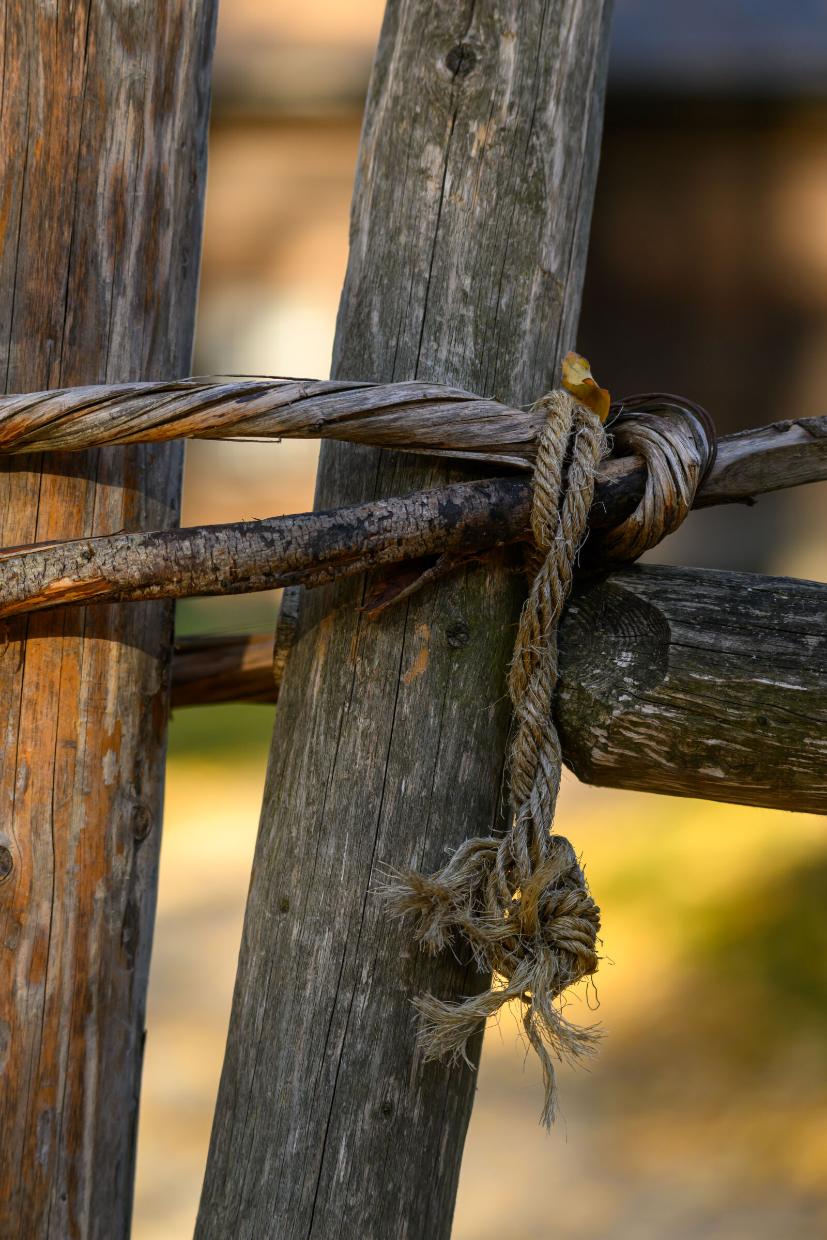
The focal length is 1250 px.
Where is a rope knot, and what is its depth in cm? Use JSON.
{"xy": [536, 862], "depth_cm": 45.9}
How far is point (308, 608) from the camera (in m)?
0.499
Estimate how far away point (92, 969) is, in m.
0.493
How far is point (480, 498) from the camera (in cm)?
46.3
